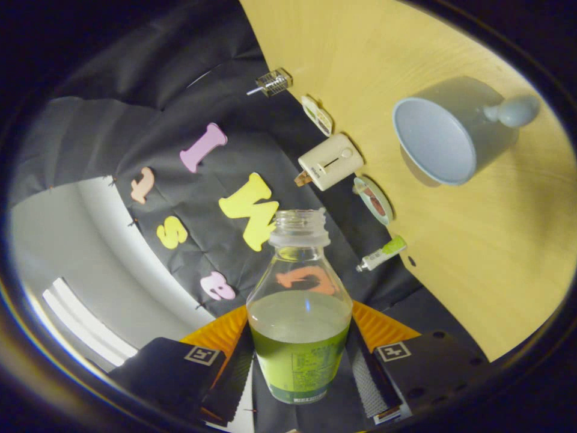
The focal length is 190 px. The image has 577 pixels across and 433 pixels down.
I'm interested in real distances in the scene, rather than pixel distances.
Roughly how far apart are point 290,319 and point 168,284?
1.526 metres

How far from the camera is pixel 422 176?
0.288 m

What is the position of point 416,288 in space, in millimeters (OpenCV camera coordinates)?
(684, 445, 807)

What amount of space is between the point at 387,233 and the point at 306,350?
835mm

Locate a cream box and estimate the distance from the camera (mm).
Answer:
(330, 161), 459 mm

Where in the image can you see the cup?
(451, 135)

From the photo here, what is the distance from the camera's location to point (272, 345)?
3.32 inches

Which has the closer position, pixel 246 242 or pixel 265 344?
pixel 265 344

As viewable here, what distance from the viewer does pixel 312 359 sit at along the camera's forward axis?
8.0 cm

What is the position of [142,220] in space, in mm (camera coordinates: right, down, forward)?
(-1020, 24, 1063)

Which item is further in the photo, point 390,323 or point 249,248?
point 249,248

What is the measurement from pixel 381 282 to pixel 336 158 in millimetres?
773

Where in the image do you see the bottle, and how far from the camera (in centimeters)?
(299, 328), 8.3 centimeters

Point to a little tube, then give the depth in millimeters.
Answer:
(382, 255), 617 millimeters

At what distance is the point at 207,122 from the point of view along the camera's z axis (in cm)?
79.0

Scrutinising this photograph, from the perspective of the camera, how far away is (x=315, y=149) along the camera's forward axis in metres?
0.467

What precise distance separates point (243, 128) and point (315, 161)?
504 millimetres

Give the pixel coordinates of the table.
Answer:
(487, 252)

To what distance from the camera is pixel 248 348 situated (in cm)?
9.0

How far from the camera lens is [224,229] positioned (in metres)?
0.958

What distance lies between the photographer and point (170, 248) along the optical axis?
106.3 centimetres

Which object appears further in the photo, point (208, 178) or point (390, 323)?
point (208, 178)
